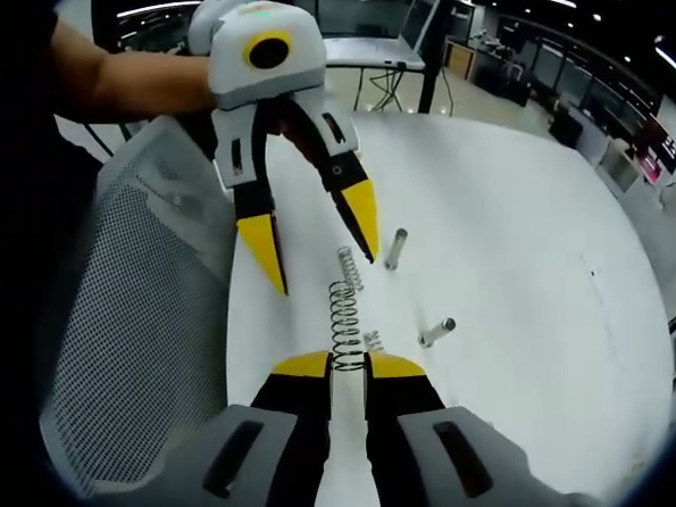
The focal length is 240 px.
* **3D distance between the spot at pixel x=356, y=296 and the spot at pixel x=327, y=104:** 18.3 cm
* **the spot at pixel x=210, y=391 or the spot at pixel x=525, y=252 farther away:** the spot at pixel x=525, y=252
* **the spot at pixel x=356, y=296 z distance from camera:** 24.9 cm
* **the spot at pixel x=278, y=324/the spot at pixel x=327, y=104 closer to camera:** the spot at pixel x=327, y=104
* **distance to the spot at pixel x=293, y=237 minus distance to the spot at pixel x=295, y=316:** 5.5 cm
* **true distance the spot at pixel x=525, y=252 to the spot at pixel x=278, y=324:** 35.1 cm
